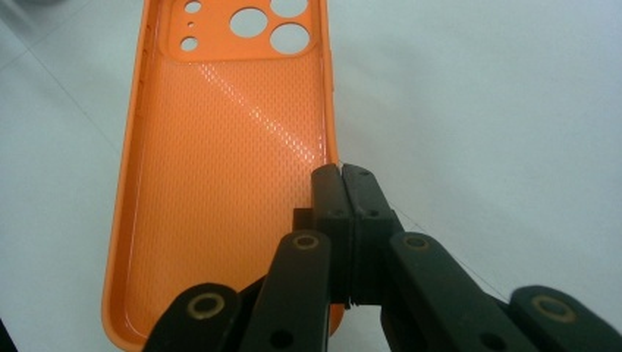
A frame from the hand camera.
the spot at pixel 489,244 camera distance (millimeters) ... 165
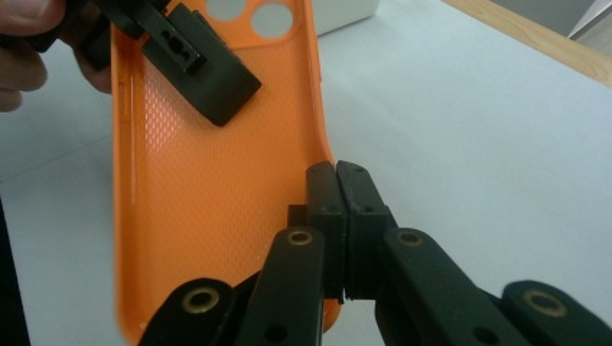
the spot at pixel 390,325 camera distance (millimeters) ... 67
